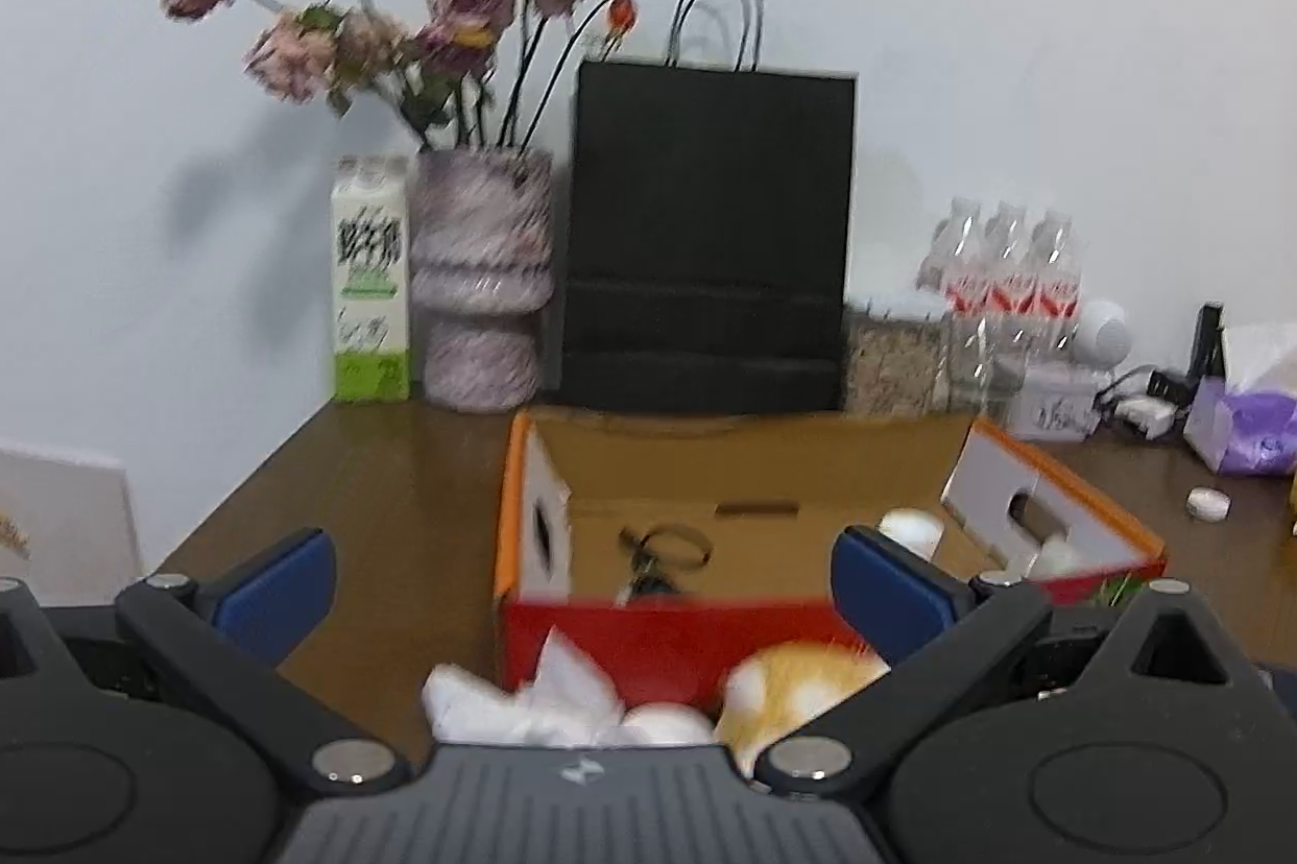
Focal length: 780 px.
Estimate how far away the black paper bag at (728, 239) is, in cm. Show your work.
Physical span: about 25.9 cm
Edge pixels: (561, 234), (847, 244)
Apparent span = sqrt((847 - 561)^2 + (244 - 234)^2) = 286 px
Depth = focal length * physical span / apparent span = 780 * 25.9 / 286 = 70.6 cm
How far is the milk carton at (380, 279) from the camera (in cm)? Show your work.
Physical span: about 7.3 cm
Edge pixels: (332, 279), (407, 279)
Apparent span = 407 - 332 = 75 px
Depth = focal length * physical span / apparent span = 780 * 7.3 / 75 = 75.9 cm
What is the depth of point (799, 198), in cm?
66.9
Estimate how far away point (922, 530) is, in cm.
46.0
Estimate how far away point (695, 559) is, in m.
0.461
